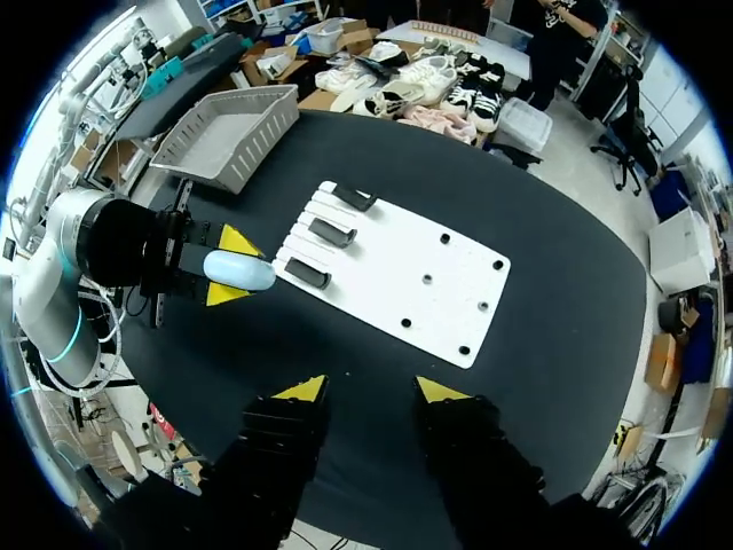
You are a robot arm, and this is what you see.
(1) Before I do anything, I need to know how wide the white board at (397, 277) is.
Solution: 6.1 inches
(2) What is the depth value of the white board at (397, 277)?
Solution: 11.9 inches
